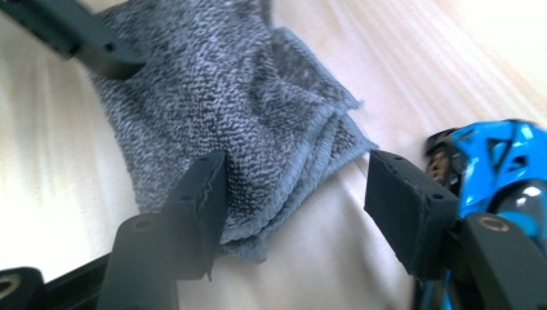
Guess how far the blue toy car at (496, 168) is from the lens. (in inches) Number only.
4.1
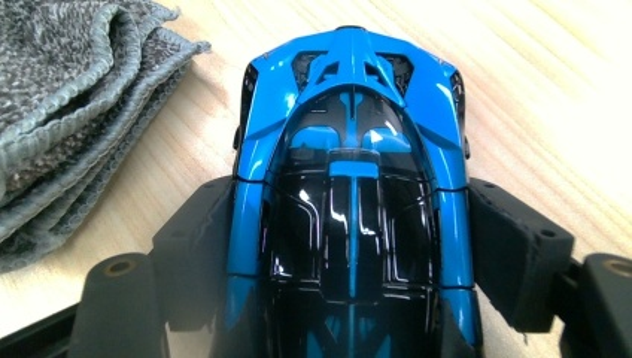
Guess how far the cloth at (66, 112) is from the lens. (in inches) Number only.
4.2
